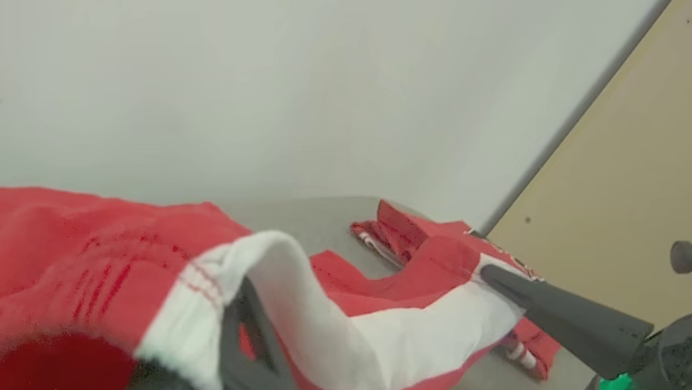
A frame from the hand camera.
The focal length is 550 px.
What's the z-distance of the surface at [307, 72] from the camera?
0.646 meters

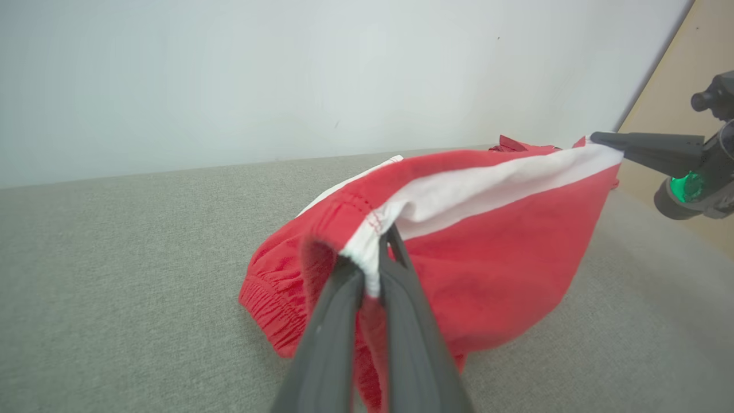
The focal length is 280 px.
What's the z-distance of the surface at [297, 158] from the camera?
0.586 meters

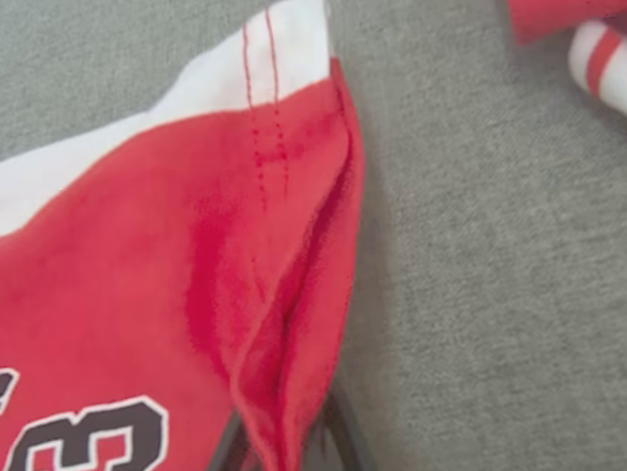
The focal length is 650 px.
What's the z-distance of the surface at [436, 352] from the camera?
0.120 meters

